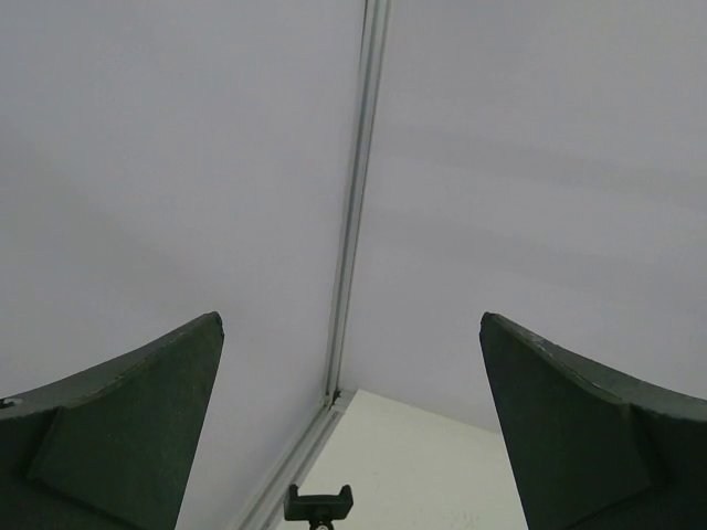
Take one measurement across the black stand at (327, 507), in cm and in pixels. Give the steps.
Physical size: about 7.4 cm
Opposite edges: (284, 507), (351, 507)
Apparent size = 351 - 284 = 67 px
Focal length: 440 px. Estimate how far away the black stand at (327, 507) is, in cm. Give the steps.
Distance from the camera = focal length * physical size / apparent size = 440 * 7.4 / 67 = 48.6 cm
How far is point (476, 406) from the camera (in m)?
0.890
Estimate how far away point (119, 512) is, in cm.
8.5
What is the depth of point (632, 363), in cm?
75.4
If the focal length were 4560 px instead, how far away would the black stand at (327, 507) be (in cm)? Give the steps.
Distance from the camera = focal length * physical size / apparent size = 4560 * 7.4 / 67 = 503.6 cm
